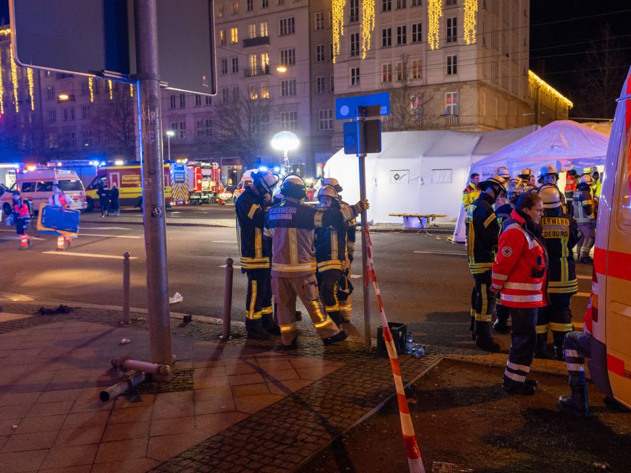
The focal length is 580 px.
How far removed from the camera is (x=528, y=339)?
505cm

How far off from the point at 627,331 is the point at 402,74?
4581cm

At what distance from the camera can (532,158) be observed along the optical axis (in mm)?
16785

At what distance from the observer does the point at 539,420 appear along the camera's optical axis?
457 centimetres

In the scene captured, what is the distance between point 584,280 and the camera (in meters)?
10.4

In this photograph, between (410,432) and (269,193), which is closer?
(410,432)

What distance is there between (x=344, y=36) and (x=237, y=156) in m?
15.3

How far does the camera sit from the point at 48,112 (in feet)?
240

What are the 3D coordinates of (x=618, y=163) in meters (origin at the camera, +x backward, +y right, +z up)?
(-3.51, 1.87, 0.45)

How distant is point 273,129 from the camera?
2160 inches

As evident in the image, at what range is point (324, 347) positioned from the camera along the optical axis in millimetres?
6519

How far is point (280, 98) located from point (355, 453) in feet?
178

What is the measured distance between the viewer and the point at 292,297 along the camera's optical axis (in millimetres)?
6425

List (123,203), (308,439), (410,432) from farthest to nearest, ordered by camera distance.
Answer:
(123,203), (308,439), (410,432)

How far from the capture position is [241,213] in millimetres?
7030

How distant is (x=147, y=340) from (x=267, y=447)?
3268mm

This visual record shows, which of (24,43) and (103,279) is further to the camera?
(103,279)

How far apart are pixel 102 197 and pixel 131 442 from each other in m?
30.8

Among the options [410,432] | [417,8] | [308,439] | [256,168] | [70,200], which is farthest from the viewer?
[417,8]

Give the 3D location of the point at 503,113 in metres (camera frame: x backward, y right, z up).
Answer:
(-51.92, 17.14, 11.15)

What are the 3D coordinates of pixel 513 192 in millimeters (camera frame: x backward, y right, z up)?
(-10992, 3820, 855)

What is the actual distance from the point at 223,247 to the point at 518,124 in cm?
4779

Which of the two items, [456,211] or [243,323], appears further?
[456,211]
